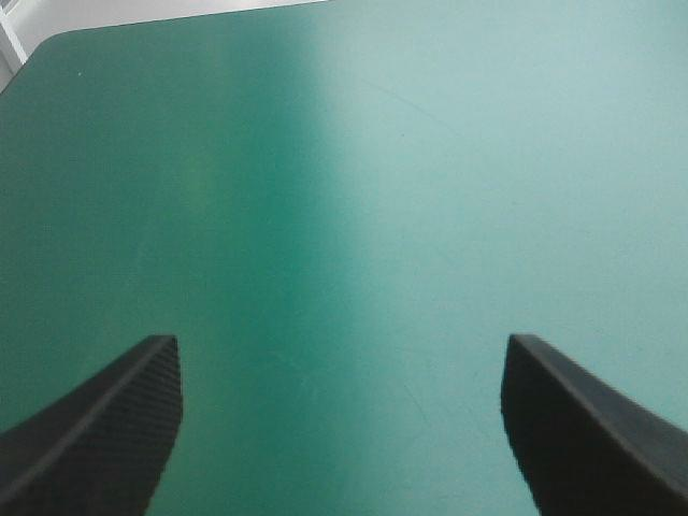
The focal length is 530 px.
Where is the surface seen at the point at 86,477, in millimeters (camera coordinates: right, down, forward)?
(-38, 37, 80)

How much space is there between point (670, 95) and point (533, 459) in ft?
1.402

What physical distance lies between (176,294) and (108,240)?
81 millimetres

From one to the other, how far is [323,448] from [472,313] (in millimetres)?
110

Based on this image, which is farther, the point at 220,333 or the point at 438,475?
the point at 220,333

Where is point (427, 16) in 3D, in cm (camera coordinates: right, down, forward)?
(9.6, -23.6, 58.7)

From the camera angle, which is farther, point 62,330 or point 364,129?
point 364,129

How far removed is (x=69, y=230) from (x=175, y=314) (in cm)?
12.7

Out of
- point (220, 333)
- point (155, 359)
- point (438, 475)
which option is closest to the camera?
point (155, 359)

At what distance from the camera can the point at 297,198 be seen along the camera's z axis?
15.27 inches

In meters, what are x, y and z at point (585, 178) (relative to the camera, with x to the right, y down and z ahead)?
(0.169, -0.036, 0.369)

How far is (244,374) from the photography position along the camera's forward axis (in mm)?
286

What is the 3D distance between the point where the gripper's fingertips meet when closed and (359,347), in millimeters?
174

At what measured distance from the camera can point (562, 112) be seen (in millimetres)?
430

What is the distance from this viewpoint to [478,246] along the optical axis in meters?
0.335

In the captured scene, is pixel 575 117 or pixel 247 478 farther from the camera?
pixel 575 117

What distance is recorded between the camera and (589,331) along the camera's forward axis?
11.10 inches

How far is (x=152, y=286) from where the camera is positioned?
1.113 feet

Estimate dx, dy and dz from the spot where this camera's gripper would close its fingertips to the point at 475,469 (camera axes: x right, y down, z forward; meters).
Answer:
(0.059, 0.074, 0.118)

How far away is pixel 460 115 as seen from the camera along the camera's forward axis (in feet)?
1.451

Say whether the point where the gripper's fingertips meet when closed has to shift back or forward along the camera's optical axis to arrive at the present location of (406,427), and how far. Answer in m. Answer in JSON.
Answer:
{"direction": "forward", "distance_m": 0.135}

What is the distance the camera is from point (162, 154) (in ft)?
1.464

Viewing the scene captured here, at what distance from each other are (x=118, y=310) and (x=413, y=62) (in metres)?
0.351

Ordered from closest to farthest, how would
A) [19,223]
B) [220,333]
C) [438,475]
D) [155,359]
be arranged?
1. [155,359]
2. [438,475]
3. [220,333]
4. [19,223]

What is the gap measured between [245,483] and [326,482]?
0.037 m

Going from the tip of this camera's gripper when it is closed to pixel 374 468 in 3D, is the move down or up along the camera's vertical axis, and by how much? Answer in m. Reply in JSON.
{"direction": "down", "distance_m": 0.076}

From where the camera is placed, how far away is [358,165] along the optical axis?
40.9 cm
